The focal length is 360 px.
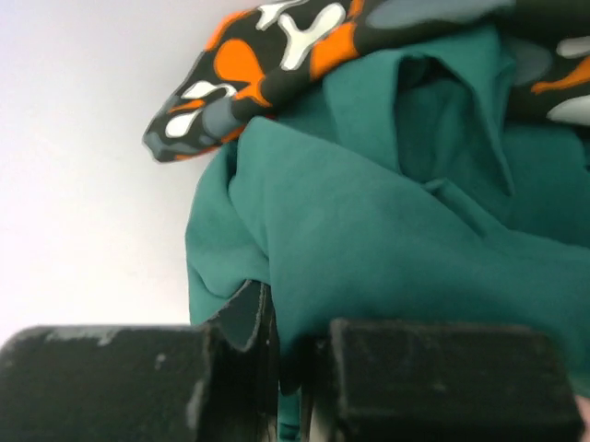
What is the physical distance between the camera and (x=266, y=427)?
79 mm

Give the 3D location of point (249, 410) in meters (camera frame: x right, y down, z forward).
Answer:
(-0.008, 0.031, 0.059)

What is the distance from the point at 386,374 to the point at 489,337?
0.011 meters

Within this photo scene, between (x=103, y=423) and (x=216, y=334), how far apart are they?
0.012 meters

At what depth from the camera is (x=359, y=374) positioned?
0.032m

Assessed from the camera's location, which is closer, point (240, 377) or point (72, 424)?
point (72, 424)

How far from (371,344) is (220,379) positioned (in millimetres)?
17

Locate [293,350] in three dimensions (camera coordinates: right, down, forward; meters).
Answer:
(-0.001, 0.032, 0.091)

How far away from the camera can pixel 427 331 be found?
34 millimetres

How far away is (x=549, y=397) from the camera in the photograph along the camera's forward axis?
0.031 meters

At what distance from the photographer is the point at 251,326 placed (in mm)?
77

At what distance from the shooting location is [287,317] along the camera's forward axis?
0.092 m

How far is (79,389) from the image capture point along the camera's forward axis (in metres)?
0.031

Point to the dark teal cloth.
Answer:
[387, 249]

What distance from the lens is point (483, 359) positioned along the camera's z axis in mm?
32
